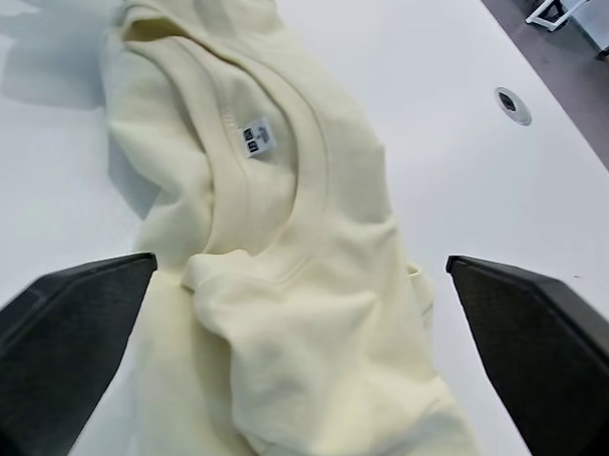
Input: At what distance from the camera does the spot at pixel (x=58, y=340) appear? In metres, please. Roughly is fine. Leave out the unit.
Output: 0.06
Input: Please tell me the depth of the spot at pixel (x=96, y=448) as seen from the camera. In metres, please. Roughly is fine. Leave out the unit.
Output: 0.10
Input: Tell which is farther away: the spot at pixel (x=422, y=448) or the spot at pixel (x=466, y=238).
Output: spot at pixel (x=466, y=238)
Input: Given 0.04 m, is the spot at pixel (x=105, y=274) nearer the camera than that? Answer yes or no.
Output: No.
Input: Would you say the spot at pixel (x=542, y=379) is behind the spot at pixel (x=415, y=276), depth-wise, from the camera's view? Answer yes or no.
Output: No.
Input: how far the spot at pixel (x=466, y=238) from the spot at pixel (x=542, y=379)
In metres, please. Roughly is fine. Leave out the unit.
Output: 0.19
Input: How much is the distance from the spot at pixel (x=105, y=274) to the spot at pixel (x=58, y=340)? In metres, please. Roughly is fine. Leave out the unit.
Output: 0.02
